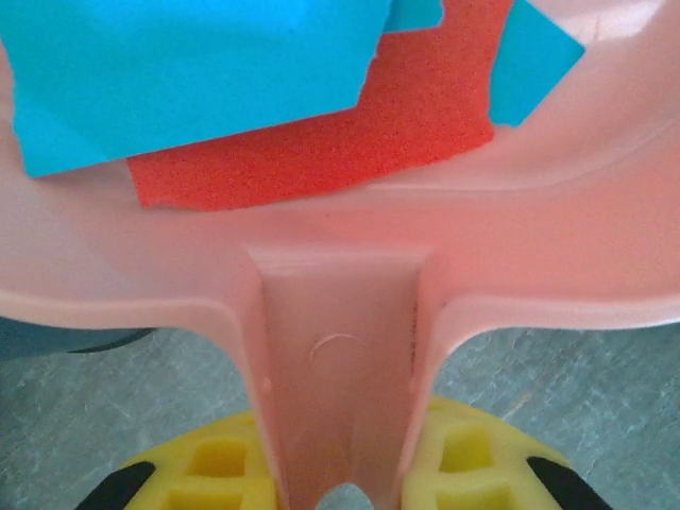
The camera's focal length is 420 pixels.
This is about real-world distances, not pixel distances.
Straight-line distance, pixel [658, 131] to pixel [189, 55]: 2.9 inches.
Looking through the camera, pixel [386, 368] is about 2.5 inches away.
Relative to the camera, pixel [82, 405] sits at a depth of 14.4 inches.
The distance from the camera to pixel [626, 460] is 14.6 inches.
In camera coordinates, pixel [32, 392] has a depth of 14.4 inches.
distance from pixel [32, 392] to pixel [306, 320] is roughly 16.4 inches
